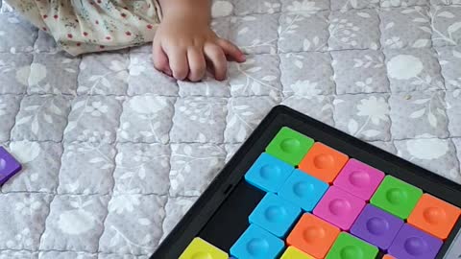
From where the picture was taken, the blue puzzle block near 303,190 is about 685 millimetres away.
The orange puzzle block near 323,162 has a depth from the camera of 699 millimetres.
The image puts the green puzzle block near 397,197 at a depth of 679 millimetres.
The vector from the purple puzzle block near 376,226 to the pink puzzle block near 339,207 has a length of 27 millimetres.
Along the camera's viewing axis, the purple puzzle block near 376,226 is 665 millimetres out.
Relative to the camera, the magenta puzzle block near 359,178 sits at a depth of 690 millimetres.
